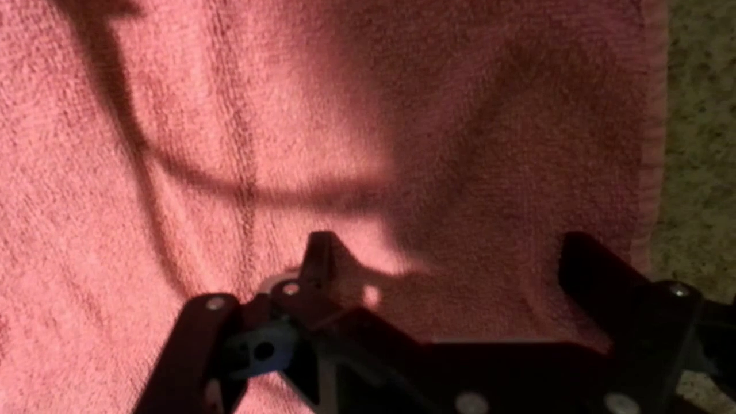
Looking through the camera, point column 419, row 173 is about 6 in away.
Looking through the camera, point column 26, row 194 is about 6 in away.
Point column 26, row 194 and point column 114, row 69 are 2 in apart.
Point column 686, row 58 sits 6 in from the camera.
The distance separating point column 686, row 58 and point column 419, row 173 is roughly 4 in.
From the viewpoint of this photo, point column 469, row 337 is 7 in away.
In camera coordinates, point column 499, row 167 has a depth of 6 in.
